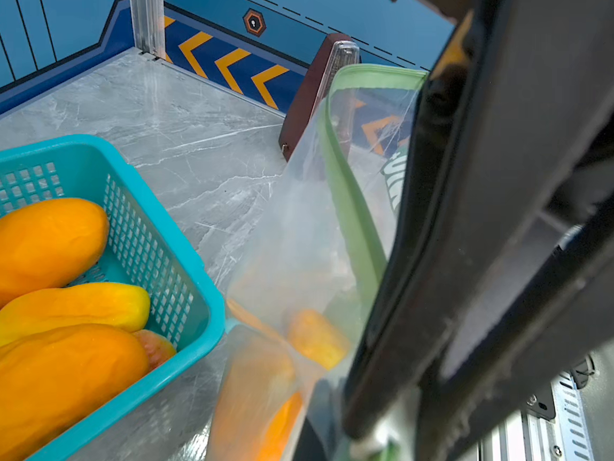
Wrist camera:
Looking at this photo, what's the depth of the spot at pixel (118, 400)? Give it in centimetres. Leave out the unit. 25.7
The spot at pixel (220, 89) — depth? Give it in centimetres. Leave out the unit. 68.7
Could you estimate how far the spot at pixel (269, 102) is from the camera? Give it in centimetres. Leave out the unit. 76.0
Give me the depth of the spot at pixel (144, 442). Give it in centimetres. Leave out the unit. 33.8
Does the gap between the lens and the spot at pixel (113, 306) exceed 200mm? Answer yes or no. yes
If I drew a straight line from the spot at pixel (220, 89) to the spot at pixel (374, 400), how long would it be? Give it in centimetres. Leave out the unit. 70.7
